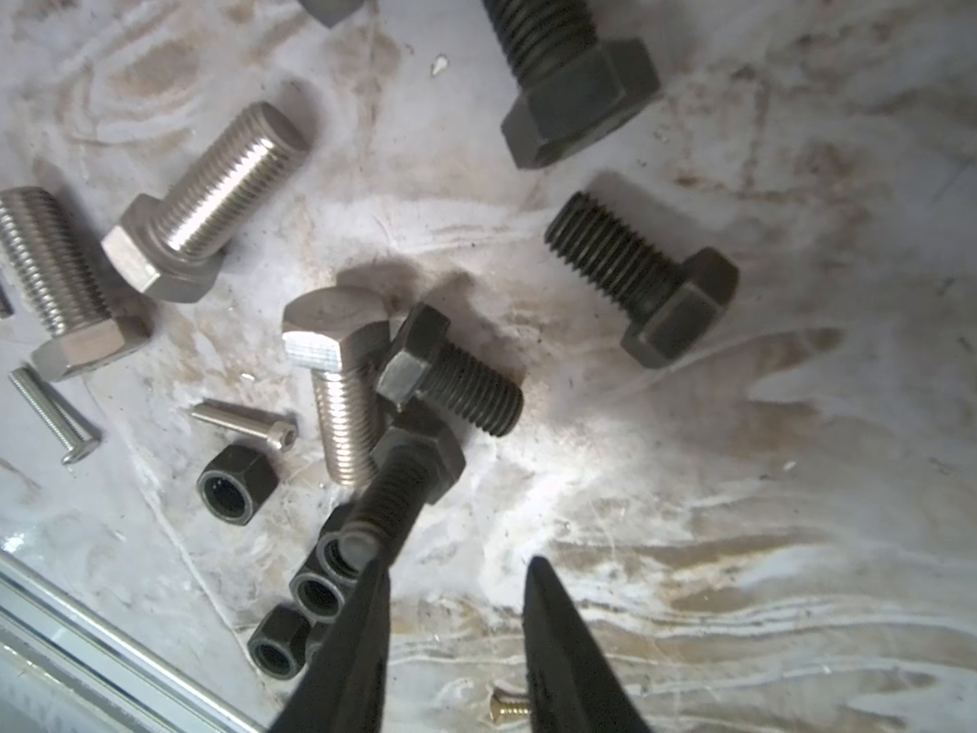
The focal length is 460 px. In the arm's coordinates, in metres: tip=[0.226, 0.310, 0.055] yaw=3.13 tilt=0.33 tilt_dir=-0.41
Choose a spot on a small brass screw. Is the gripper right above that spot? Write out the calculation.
Small brass screw: pixel (503, 697)
Where the gripper would land: (493, 470)
Offset right in the picture ~ 0.005 m
Offset up in the picture ~ -0.090 m
Picture right, in the arm's axes = (cos(yaw), sin(yaw)) = (cos(3.13), sin(3.13)) = (-1.000, 0.012)
Picture up, in the arm's axes = (-sin(yaw), cos(yaw)) = (-0.012, -1.000)
Move = offset right * picture right + offset up * picture up = 0.005 * (-1.000, 0.012) + (-0.090) * (-0.012, -1.000) = (-0.004, 0.090) m
Target = tip + move = (0.226, 0.310) + (-0.004, 0.090) = (0.222, 0.400) m
Distance to move = sqrt((-0.004)**2 + 0.090**2) = 0.090 m
Lined up (within 0.02 m)? 0.090 >= 0.02, so no
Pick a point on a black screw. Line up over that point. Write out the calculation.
Black screw: pixel (409, 483)
Where the gripper would land: (493, 470)
Offset right in the picture ~ -0.015 m
Offset up in the picture ~ 0.011 m, ignoring height (the point only appears below the landing spot because of the viewpoint)
Picture right, in the arm's axes = (cos(yaw), sin(yaw)) = (cos(3.13), sin(3.13)) = (-1.000, 0.012)
Picture up, in the arm's axes = (-sin(yaw), cos(yaw)) = (-0.012, -1.000)
Move = offset right * picture right + offset up * picture up = -0.015 * (-1.000, 0.012) + 0.011 * (-0.012, -1.000) = (0.015, -0.011) m
Target = tip + move = (0.226, 0.310) + (0.015, -0.011) = (0.241, 0.299) m
Distance to move = sqrt(0.015**2 + (-0.011)**2) = 0.019 m
Lined up before moving (within 0.02 m)? 0.019 < 0.02, so yes
